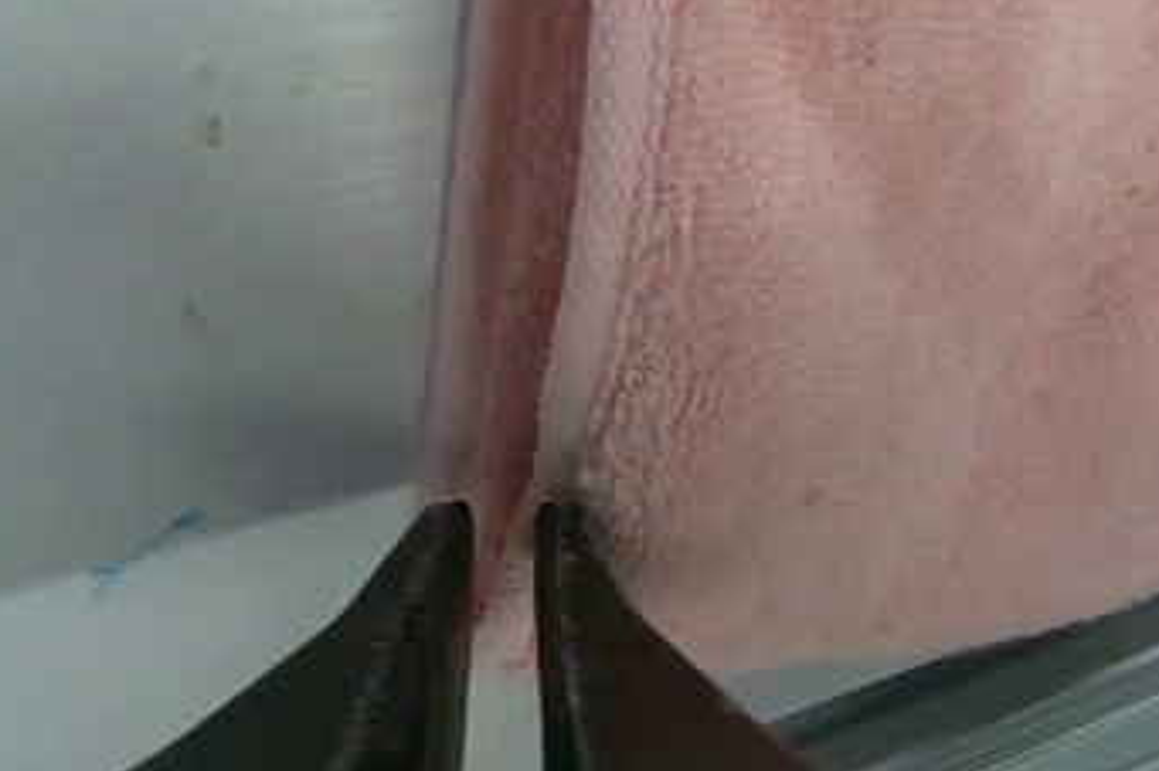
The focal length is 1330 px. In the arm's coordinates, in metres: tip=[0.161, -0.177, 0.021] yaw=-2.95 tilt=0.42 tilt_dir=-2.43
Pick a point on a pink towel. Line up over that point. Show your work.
Pink towel: at (1062, 18)
Spot straight below the gripper: (498, 494)
Gap right in the image: about 0.059 m
Gap up in the image: about 0.053 m
Image right, in the arm's axes = (cos(yaw), sin(yaw)) = (cos(-2.95), sin(-2.95)) = (-0.982, -0.190)
Image up, in the arm's axes = (-sin(yaw), cos(yaw)) = (0.190, -0.982)
Move = gap right * image right + gap up * image up = 0.059 * (-0.982, -0.190) + 0.053 * (0.190, -0.982) = (-0.048, -0.063) m
Goal = tip + move = (0.161, -0.177) + (-0.048, -0.063) = (0.113, -0.240) m
Length of the move = sqrt((-0.048)^2 + (-0.063)^2) = 0.079 m
Lined up before moving (within 0.02 m)? 0.079 >= 0.02, so no
